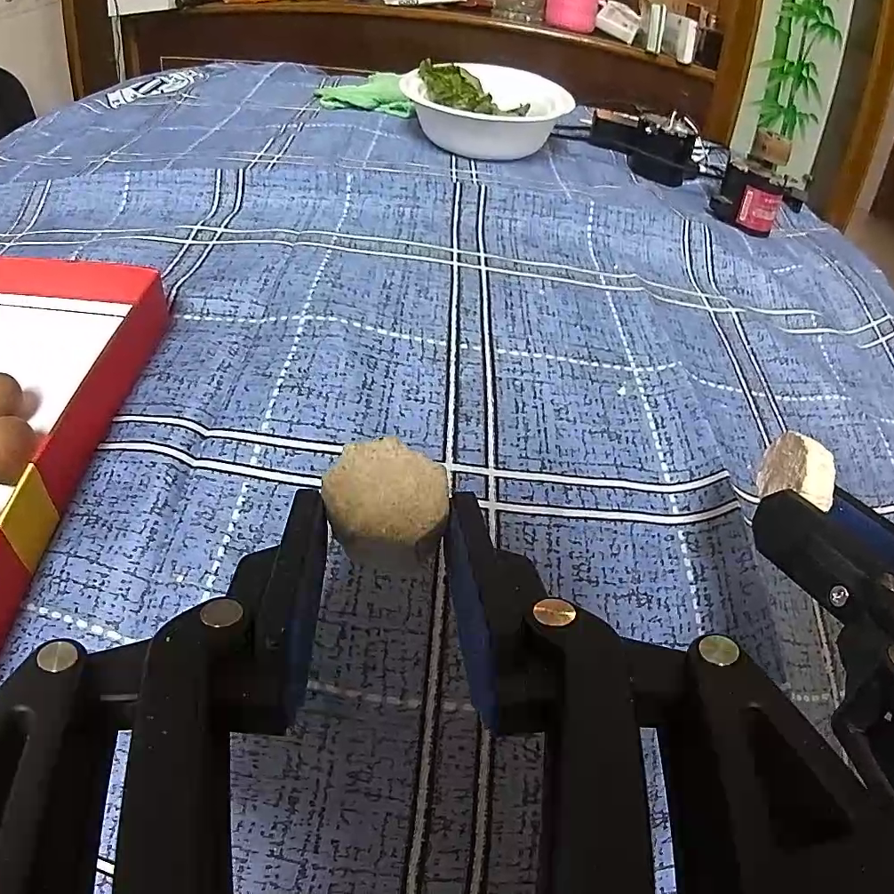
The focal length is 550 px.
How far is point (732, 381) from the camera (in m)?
0.23
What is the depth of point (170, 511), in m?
0.17
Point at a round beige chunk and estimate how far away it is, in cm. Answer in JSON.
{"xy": [387, 499], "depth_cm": 11.0}
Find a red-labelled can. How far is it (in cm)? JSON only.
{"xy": [758, 206], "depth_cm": 35.3}
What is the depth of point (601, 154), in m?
0.46
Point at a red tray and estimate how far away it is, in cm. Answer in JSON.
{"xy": [34, 273], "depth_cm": 23.4}
